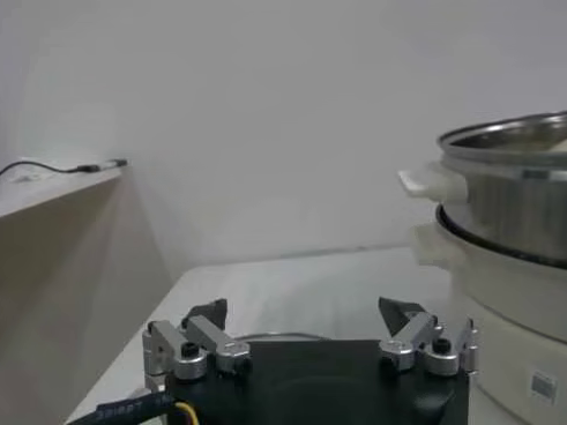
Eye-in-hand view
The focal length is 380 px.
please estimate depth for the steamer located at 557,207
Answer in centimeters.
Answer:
23.3 centimeters.
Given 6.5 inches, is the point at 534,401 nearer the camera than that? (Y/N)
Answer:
N.
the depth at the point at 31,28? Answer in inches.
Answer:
27.3 inches.
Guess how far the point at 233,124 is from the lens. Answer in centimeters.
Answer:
68.8 centimeters.
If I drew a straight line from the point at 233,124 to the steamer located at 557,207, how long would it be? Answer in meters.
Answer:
0.545 meters.
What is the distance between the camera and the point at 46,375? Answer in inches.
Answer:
34.8 inches.
